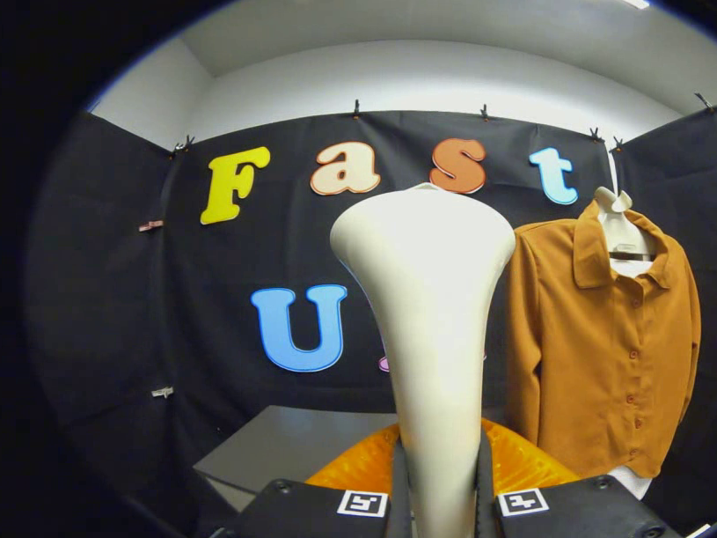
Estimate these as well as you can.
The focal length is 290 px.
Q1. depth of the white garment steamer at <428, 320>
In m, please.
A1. 0.100 m

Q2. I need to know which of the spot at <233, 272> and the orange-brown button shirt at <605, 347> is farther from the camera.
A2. the spot at <233, 272>

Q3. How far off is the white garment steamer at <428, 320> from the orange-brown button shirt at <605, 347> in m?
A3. 0.405 m

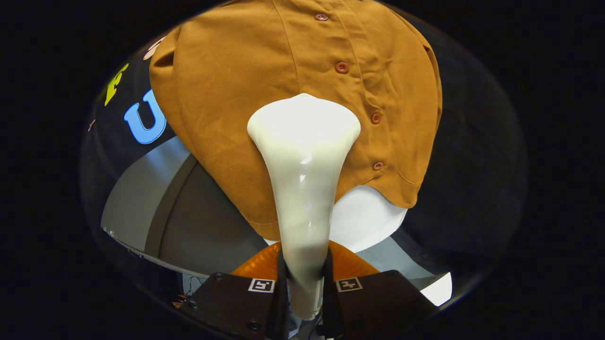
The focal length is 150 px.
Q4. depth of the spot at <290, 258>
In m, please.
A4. 0.101 m

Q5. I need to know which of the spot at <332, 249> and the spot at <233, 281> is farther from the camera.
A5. the spot at <332, 249>

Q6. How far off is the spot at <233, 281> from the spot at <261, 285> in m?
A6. 0.017 m

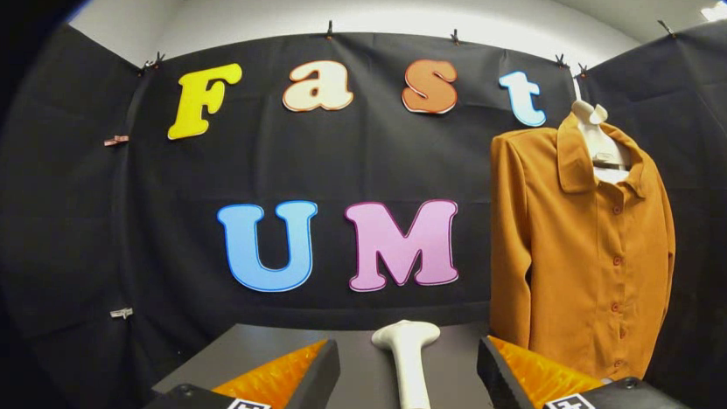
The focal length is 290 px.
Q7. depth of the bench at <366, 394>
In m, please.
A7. 0.300 m

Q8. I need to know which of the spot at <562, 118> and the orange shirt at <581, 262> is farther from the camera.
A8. the spot at <562, 118>

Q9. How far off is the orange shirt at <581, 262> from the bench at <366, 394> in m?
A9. 0.390 m

